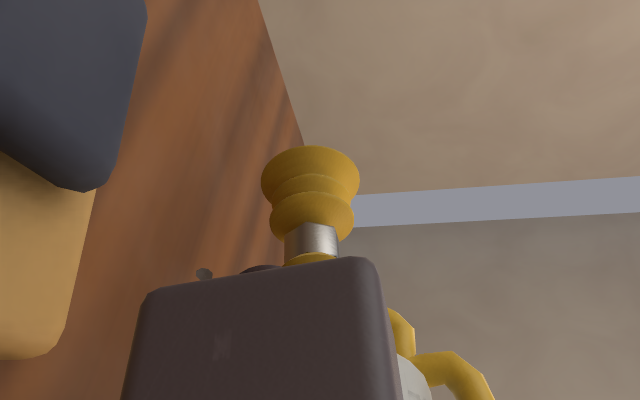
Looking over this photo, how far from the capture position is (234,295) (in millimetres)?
66

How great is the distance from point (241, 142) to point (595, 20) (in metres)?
1.971

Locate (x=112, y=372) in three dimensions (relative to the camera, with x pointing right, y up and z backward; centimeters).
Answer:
(-7.0, -5.8, -18.1)

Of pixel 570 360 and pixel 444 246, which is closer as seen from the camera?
pixel 570 360

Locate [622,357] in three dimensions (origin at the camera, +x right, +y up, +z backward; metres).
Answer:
(1.308, -0.681, -2.319)

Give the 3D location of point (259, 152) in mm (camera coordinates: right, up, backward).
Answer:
(-38, 30, -339)

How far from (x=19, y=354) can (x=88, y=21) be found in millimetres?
75

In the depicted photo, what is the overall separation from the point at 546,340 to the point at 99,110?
2.643 metres

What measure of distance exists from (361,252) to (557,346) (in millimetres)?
1083

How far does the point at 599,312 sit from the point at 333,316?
2780 mm

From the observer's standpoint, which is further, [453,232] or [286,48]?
[453,232]

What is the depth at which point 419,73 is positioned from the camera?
6.995 feet

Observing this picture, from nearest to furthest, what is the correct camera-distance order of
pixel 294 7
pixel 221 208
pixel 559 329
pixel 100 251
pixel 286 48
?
pixel 100 251
pixel 221 208
pixel 294 7
pixel 286 48
pixel 559 329

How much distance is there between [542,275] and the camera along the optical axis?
2660mm

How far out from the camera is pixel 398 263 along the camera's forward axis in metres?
2.892

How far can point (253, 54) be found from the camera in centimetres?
34.0

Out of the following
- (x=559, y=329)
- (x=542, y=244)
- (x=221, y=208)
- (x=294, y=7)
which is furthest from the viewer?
(x=542, y=244)

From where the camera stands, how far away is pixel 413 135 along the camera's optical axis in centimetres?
237.8

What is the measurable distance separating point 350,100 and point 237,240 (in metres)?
2.031

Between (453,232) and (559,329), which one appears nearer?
(559,329)

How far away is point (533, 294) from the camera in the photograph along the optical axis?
8.540ft

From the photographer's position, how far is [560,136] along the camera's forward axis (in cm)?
229.5

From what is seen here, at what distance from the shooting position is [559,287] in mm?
2598
